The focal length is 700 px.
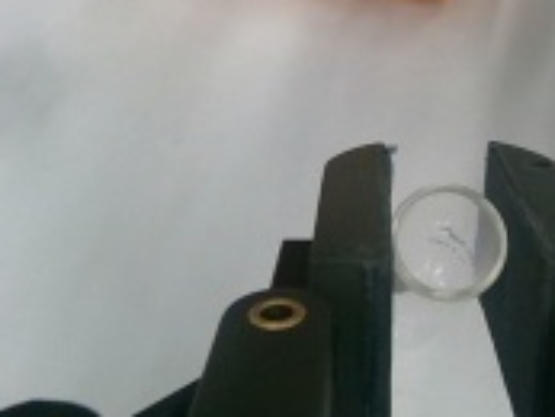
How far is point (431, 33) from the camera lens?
1.108 ft

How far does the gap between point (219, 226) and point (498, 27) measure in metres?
0.170

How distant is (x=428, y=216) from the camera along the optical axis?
8.9 centimetres

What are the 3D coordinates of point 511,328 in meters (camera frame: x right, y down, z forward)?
(0.030, 0.016, 0.088)

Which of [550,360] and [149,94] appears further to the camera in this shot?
[149,94]

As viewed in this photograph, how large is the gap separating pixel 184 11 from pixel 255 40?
0.129 feet

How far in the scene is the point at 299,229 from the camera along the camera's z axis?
1.015ft

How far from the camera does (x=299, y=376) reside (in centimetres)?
6.4

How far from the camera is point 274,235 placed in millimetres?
310

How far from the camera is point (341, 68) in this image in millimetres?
334

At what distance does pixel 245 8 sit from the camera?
1.145 ft

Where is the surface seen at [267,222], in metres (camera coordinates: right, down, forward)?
(-0.003, 0.006, 0.312)

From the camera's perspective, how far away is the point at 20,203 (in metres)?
0.323

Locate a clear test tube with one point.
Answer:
[447,242]

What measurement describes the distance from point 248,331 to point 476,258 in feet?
0.111

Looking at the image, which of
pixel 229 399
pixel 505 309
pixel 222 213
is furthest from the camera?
pixel 222 213

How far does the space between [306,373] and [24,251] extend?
273 mm

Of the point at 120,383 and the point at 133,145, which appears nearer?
the point at 120,383
